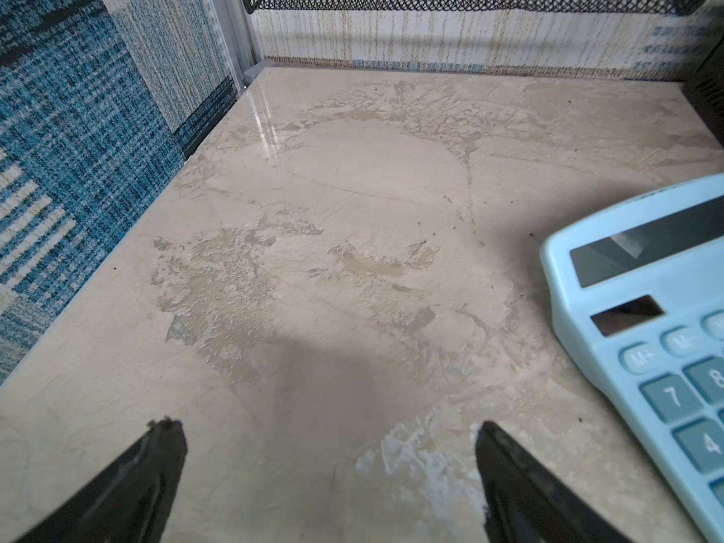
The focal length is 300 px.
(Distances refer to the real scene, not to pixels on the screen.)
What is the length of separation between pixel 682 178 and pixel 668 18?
159 mm

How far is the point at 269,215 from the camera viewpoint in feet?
0.797

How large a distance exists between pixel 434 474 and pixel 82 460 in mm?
184

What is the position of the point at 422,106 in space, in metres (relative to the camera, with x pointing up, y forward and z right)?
(0.158, 0.313, 0.060)

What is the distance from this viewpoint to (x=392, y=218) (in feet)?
0.763

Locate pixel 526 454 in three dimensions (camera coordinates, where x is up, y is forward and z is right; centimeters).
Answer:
(-4.5, 8.5, 4.2)

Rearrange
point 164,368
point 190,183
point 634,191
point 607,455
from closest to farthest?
point 607,455 < point 164,368 < point 634,191 < point 190,183

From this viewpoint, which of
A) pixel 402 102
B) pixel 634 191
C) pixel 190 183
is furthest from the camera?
pixel 402 102

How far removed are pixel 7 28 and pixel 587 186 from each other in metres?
0.431

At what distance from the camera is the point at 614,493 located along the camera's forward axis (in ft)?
0.464

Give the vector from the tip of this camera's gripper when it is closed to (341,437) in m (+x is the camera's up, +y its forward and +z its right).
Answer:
(-0.030, 0.058, -0.001)

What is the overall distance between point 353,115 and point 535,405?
0.919ft

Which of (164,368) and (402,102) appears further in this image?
(402,102)

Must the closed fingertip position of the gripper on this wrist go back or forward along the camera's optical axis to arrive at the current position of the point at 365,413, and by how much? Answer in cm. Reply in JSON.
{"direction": "forward", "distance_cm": 6.5}

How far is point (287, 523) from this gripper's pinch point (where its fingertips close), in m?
0.075

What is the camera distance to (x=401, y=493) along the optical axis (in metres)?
0.142

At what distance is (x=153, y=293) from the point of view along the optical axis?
0.207 m

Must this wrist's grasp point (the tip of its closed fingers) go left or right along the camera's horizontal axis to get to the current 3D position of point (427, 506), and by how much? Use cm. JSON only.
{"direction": "right", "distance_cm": 3.8}

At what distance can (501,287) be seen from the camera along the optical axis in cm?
19.7

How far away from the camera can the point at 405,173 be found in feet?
0.851

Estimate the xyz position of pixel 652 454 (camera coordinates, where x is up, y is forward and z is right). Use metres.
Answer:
(-0.069, 0.138, 0.117)

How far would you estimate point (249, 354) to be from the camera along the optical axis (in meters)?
0.180

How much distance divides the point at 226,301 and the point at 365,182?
0.470 feet

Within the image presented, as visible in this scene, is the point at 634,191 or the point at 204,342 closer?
the point at 204,342

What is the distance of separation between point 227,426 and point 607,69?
45.0 centimetres

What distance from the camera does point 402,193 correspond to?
0.246 m

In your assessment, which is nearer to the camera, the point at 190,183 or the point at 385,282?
the point at 385,282
